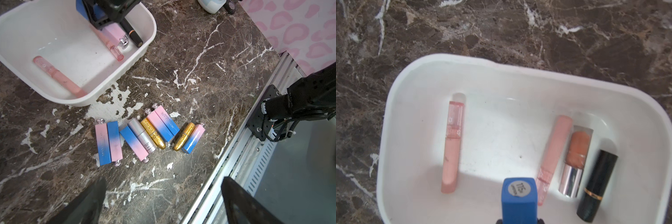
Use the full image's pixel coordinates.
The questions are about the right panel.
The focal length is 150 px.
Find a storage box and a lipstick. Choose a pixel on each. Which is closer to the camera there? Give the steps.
Storage box: pixel (537, 73), depth: about 12.0 cm
Lipstick: pixel (519, 202), depth: about 7.4 cm
Depths: 7.4 < 12.0
Closer: lipstick
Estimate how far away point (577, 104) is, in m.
0.17
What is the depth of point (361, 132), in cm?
20.3
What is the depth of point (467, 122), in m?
0.19
